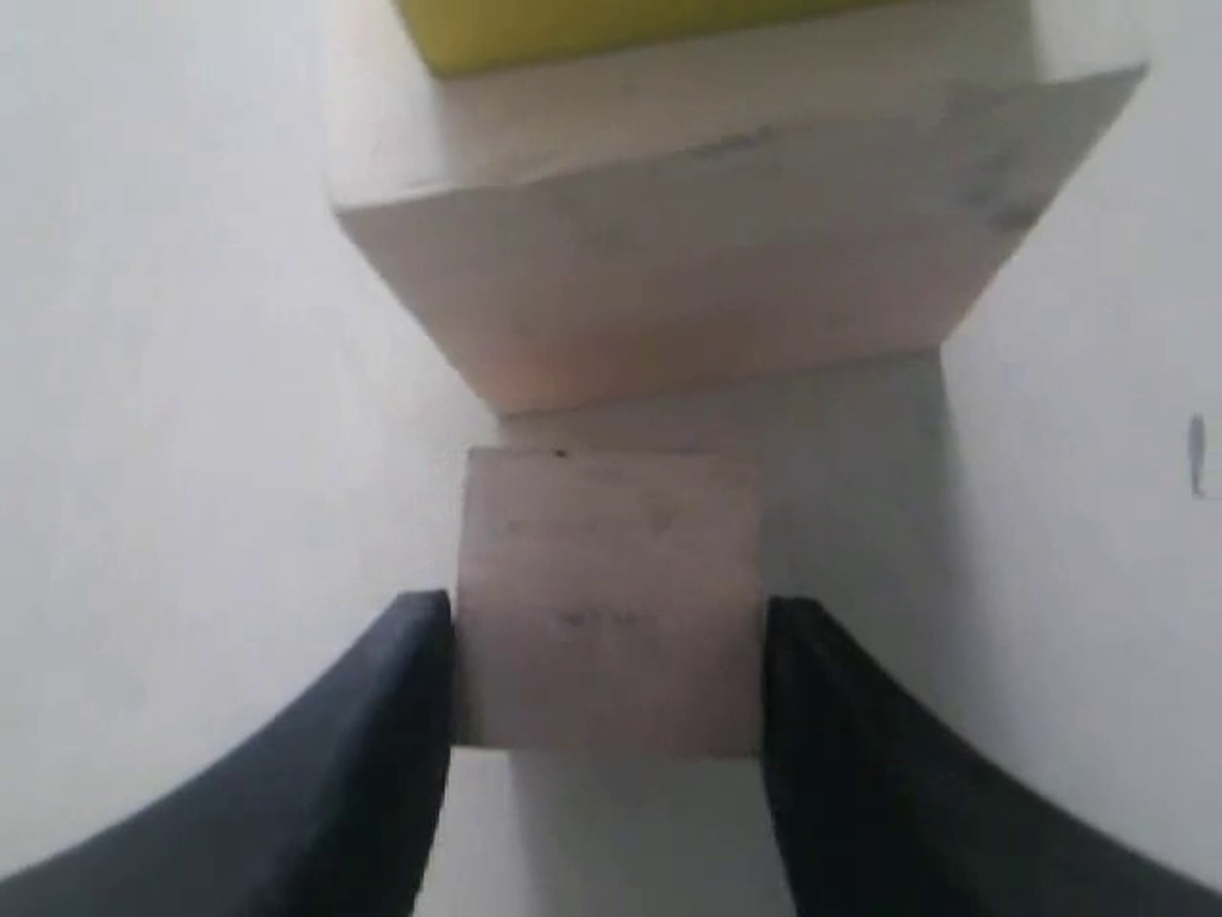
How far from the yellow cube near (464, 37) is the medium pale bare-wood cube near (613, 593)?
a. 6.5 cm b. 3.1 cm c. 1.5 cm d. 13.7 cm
a.
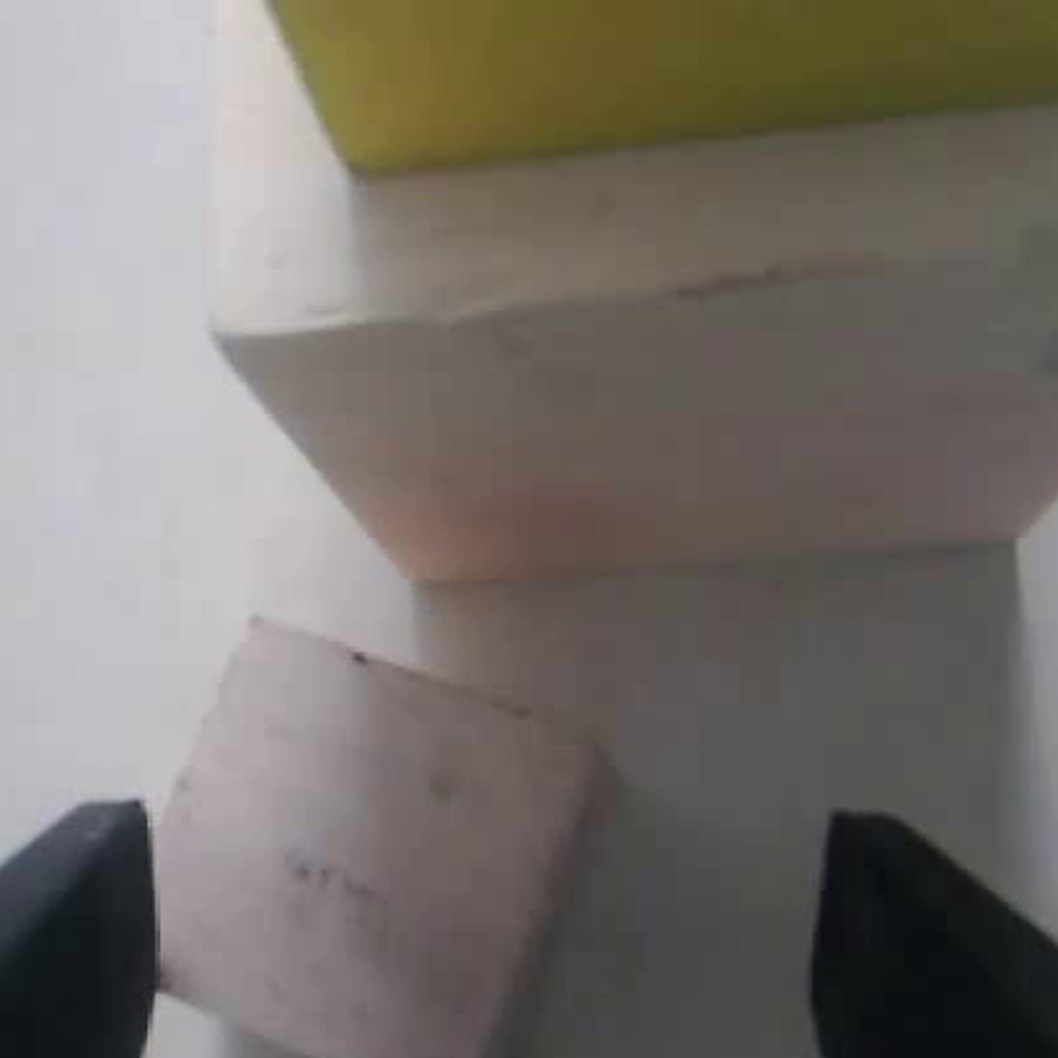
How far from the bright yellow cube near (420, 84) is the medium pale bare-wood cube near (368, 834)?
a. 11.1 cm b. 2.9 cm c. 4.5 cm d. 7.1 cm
d.
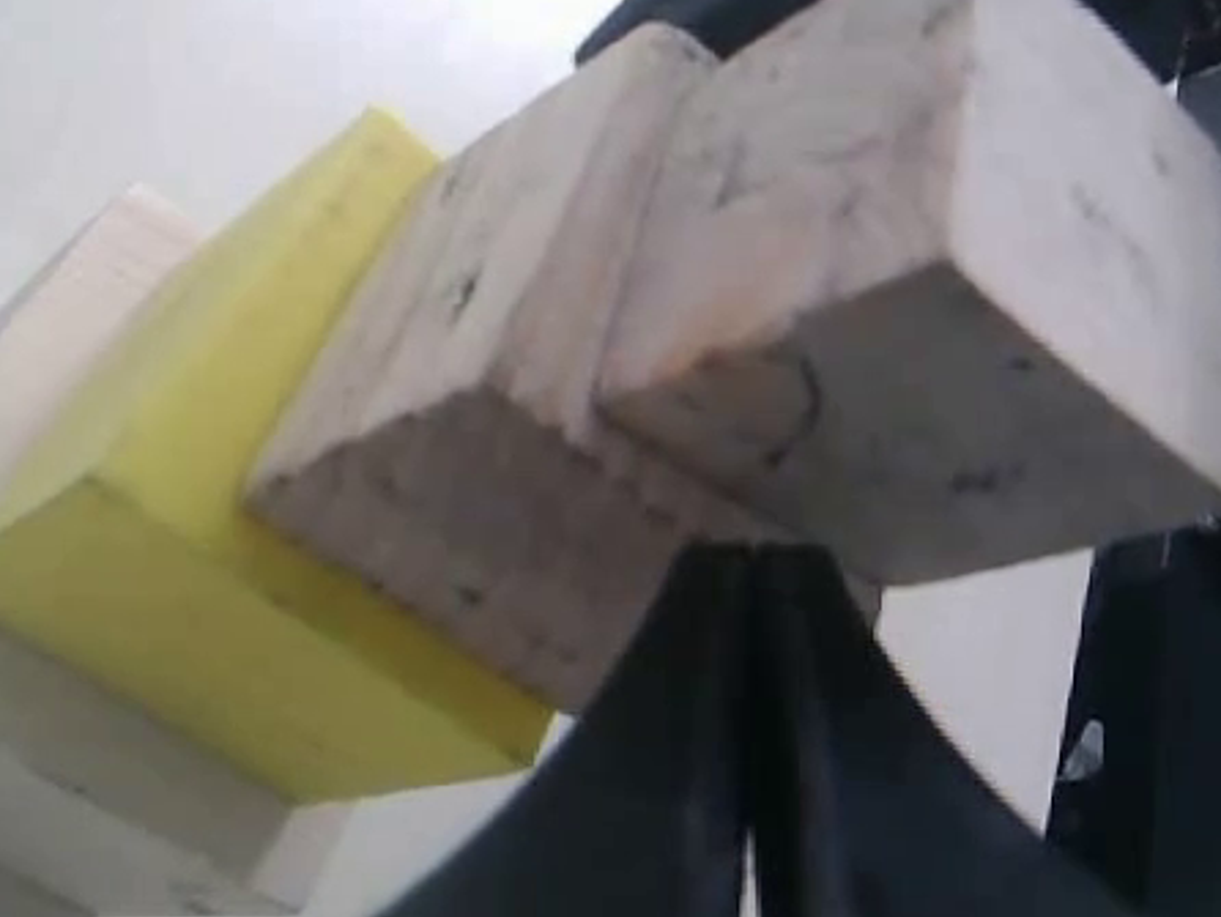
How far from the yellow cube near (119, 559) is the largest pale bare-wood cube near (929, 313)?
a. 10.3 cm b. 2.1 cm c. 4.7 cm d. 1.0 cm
a.
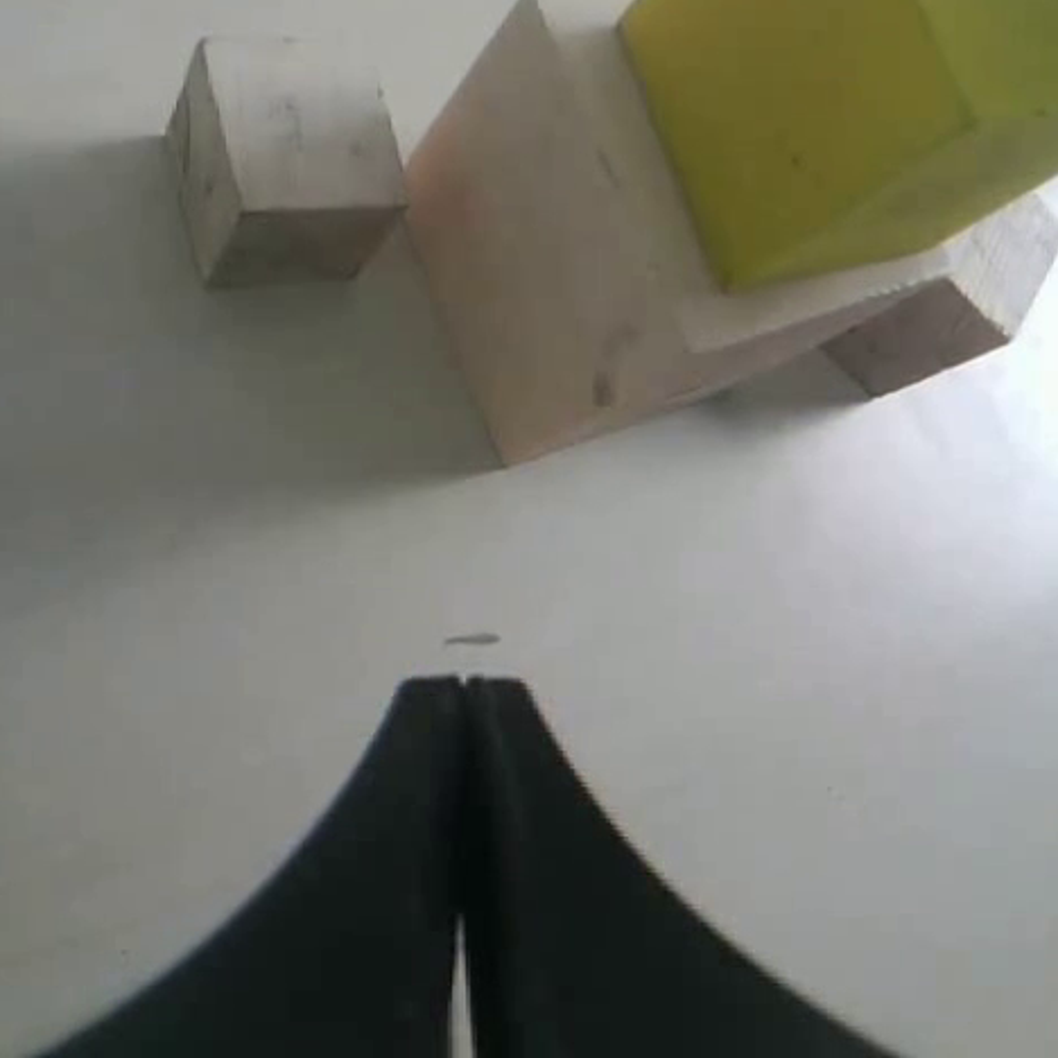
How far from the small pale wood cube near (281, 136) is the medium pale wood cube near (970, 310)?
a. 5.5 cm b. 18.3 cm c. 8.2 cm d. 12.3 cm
b.
